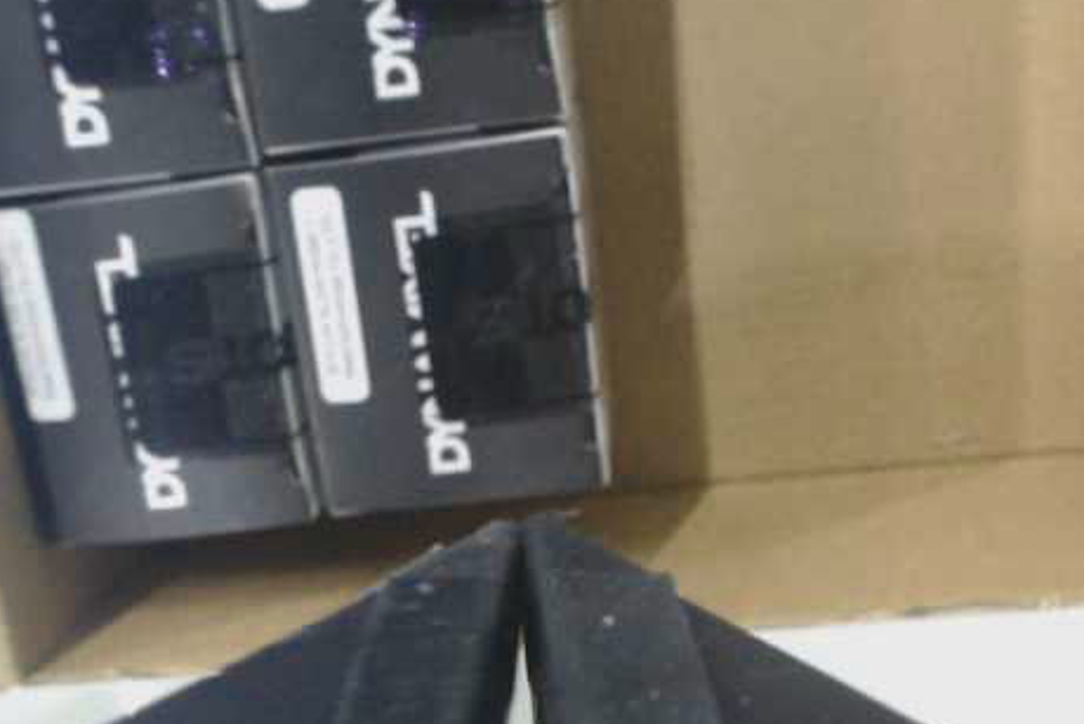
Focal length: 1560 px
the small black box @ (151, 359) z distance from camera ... 0.26 meters
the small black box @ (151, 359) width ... 0.05 meters
